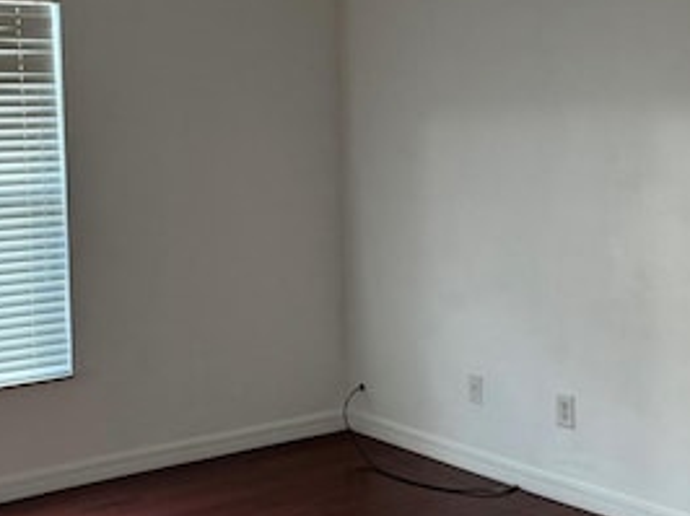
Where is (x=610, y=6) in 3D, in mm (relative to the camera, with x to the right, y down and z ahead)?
(884, -851, 3909)

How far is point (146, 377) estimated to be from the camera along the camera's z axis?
4.47 metres

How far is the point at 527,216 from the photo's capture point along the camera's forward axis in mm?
4279

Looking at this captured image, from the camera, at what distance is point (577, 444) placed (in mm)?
4208

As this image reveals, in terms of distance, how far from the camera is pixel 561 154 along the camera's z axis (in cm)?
414

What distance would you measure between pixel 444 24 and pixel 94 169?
1.49m

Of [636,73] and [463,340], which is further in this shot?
[463,340]

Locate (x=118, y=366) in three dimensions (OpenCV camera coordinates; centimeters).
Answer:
(-89, 43, 438)

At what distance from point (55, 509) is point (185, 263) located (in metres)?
1.10

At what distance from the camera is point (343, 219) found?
5.04m

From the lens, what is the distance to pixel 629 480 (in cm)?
406

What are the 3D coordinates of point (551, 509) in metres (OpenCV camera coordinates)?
(0.72, 0.89, 4.19)

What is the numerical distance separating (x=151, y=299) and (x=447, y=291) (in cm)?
118

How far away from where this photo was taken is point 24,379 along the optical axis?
414 cm

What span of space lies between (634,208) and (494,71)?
768 mm

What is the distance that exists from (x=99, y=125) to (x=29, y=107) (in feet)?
0.96

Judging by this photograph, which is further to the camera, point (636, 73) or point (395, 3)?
point (395, 3)

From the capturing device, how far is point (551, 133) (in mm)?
4157

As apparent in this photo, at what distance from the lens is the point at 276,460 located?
4700 millimetres

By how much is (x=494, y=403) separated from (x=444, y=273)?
1.77 feet
